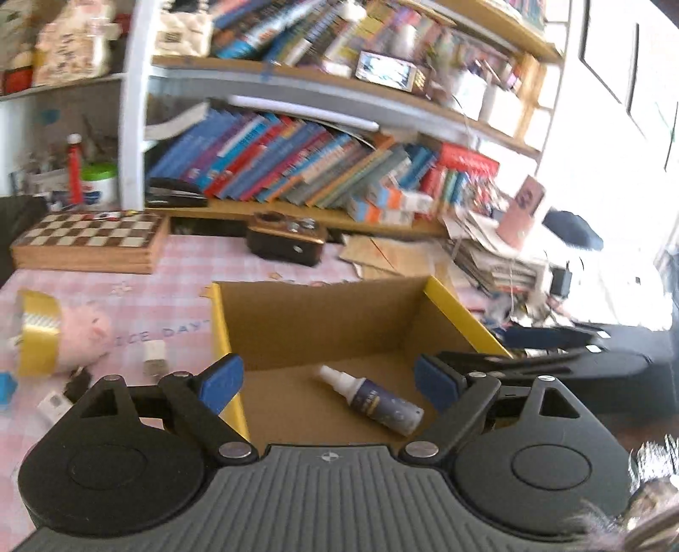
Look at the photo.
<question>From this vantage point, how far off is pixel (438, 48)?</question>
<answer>0.506 meters</answer>
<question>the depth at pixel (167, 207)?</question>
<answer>0.535 meters</answer>
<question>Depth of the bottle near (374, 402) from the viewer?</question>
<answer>0.284 meters</answer>
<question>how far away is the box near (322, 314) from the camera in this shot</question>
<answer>0.309 meters</answer>
